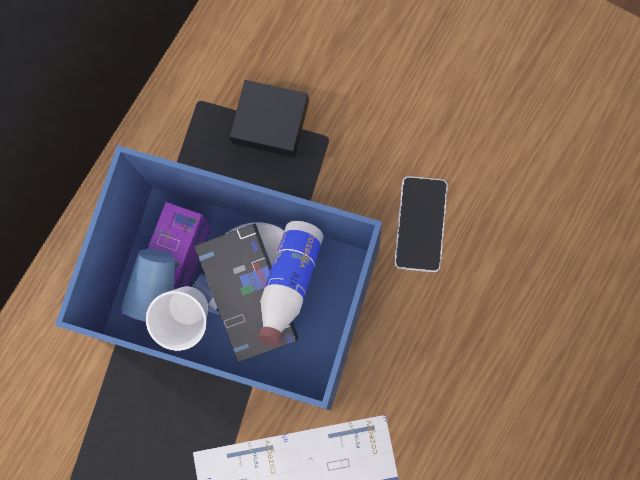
| pixel (175, 339) distance from the phone located at (421, 224) | 1.4 ft |
| far object the box located at (269, 118) vs pixel (72, 169) | pixel (72, 169) |
| nearer the camera, pixel (77, 288) or pixel (69, 256) | pixel (77, 288) |
| the phone located at (421, 224)-the bottle located at (288, 279) closer to camera | the bottle |
| the cup located at (148, 281) z distance from camera | 4.6 ft |
| lens-to-pixel (175, 339) distance | 4.5 ft |
| pixel (559, 342) depth | 5.1 ft |
